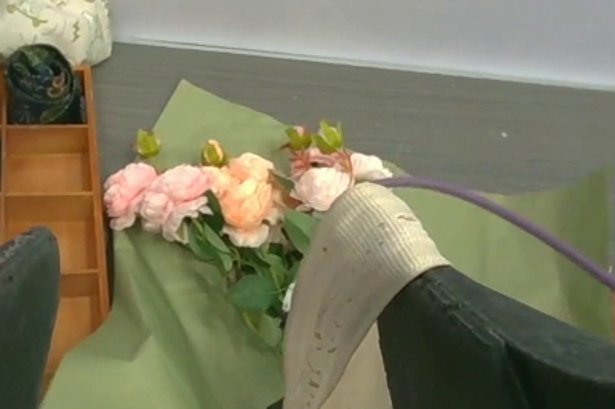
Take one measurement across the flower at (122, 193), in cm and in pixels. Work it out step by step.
Physical size: about 6.2 cm
Opposite edges: (110, 219), (139, 161)
Apparent size = sqrt((139 - 110)^2 + (219 - 161)^2) = 65 px
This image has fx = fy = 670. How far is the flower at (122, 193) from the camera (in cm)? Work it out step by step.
Depth = focal length * physical size / apparent size = 670 * 6.2 / 65 = 63.9 cm
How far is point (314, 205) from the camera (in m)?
0.62
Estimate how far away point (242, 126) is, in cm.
78.2
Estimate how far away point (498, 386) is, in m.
0.08
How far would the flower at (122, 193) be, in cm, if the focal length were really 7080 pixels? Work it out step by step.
Depth = focal length * physical size / apparent size = 7080 * 6.2 / 65 = 675.3 cm
